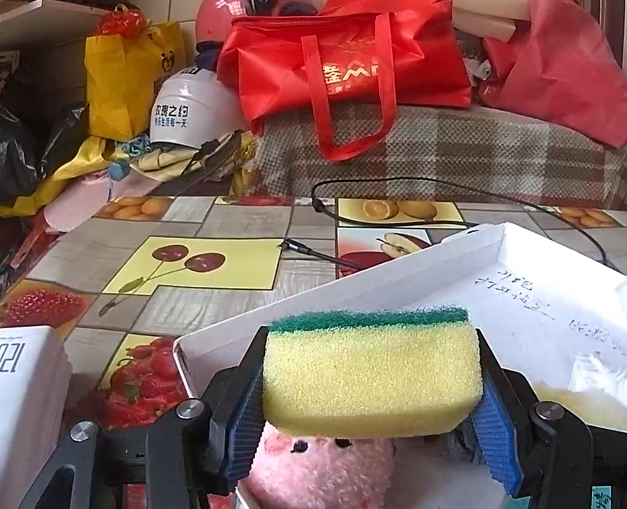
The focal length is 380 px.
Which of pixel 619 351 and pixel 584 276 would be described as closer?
pixel 619 351

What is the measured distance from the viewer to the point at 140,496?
14.4cm

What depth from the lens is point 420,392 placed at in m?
0.087

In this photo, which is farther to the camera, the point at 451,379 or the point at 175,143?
the point at 175,143

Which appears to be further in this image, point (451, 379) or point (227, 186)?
point (227, 186)

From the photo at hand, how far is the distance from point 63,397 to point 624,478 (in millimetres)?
261

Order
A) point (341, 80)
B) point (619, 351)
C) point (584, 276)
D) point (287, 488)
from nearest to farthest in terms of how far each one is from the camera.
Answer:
point (287, 488) → point (619, 351) → point (584, 276) → point (341, 80)

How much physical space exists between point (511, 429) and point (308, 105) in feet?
1.774

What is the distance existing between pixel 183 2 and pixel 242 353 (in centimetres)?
93.0

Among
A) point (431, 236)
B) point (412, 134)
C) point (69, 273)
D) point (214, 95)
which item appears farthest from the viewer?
point (214, 95)

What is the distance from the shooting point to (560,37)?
0.467 m

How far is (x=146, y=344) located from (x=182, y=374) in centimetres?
10.1

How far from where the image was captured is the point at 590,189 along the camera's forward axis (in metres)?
0.530

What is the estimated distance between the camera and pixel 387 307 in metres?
0.262

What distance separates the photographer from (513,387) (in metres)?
0.080

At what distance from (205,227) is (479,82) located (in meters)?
0.600

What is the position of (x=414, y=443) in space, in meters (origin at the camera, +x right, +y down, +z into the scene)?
(0.047, 0.095, 0.169)

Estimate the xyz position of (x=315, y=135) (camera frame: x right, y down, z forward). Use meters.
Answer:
(0.000, -0.185, 0.576)

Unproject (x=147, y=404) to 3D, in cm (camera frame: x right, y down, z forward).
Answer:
(-10.0, 8.7, 19.8)

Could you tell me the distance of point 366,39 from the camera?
0.513 meters

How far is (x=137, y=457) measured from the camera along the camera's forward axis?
0.070 meters

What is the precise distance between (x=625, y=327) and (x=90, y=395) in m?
0.394

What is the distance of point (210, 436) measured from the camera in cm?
7.4
